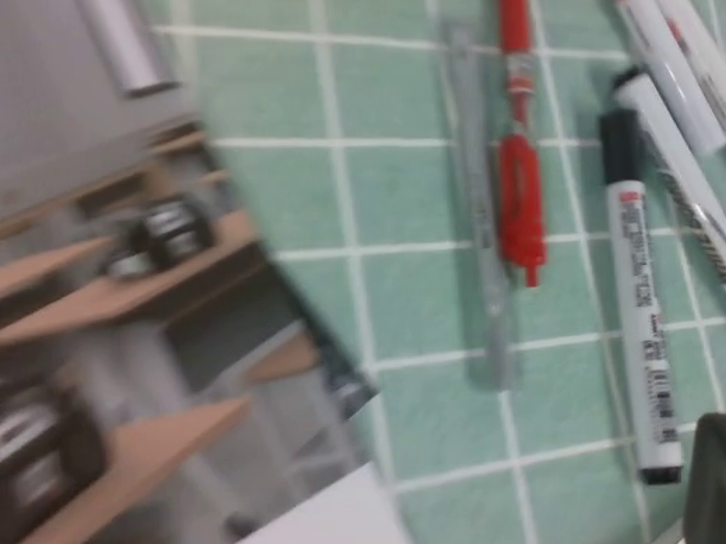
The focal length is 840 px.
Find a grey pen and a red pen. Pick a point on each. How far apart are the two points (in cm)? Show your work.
Grey pen: pixel (472, 155), depth ≈ 31.6 cm
Red pen: pixel (522, 242), depth ≈ 30.7 cm
Offset across the image ≈ 3.8 cm
Depth offset = 31.6 − 30.7 = 0.9 cm
Distance = √(offset across the image² + depth offset²) = √(3.8² + 0.9²) = 3.9 cm
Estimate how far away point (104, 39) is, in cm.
27.0
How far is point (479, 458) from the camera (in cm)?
28.7
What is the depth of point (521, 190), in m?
0.313
